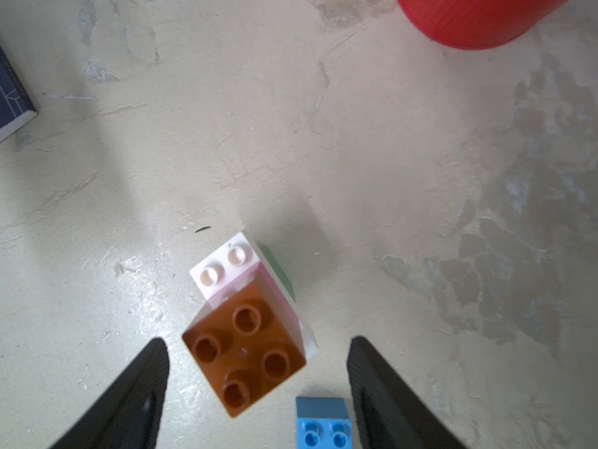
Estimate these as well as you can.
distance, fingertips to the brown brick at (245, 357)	0.5 centimetres
